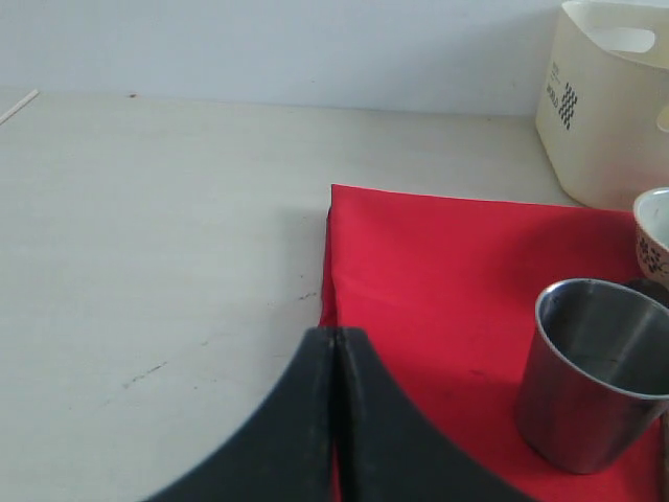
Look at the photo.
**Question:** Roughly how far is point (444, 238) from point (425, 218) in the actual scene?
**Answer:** 0.025m.

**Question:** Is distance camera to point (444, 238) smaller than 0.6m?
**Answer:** Yes.

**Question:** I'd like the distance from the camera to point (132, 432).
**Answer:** 0.287m.

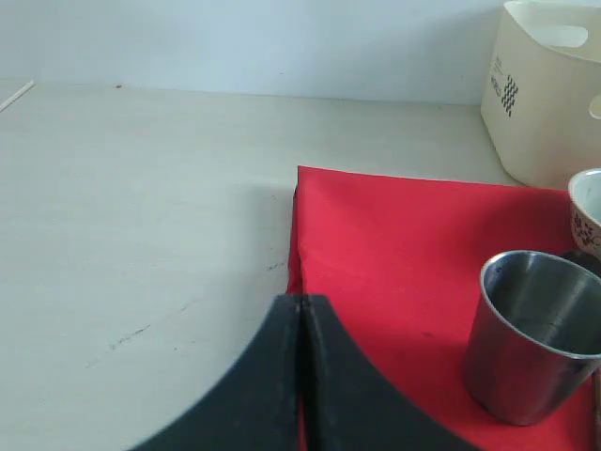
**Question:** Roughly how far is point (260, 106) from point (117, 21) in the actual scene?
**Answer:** 0.210m.

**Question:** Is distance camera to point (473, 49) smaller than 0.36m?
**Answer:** No.

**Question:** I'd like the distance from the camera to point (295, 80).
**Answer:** 0.644m.

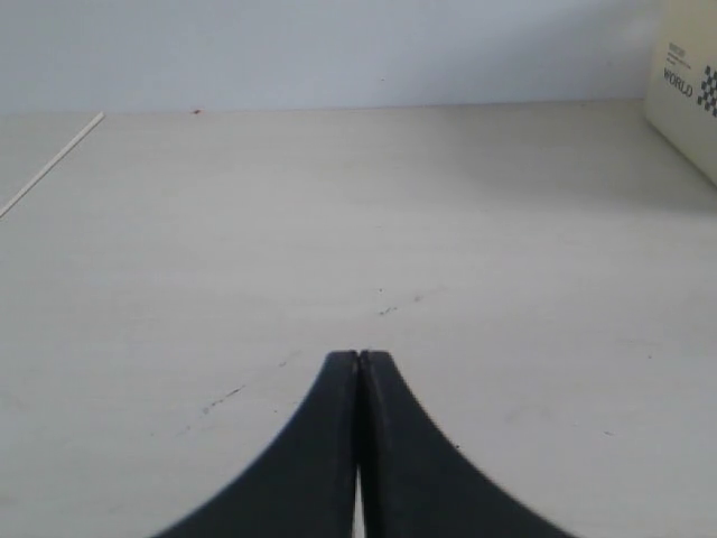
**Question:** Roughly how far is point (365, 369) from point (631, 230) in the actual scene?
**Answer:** 0.403m.

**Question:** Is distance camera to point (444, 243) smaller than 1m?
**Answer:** Yes.

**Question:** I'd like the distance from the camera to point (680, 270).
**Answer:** 0.401m.

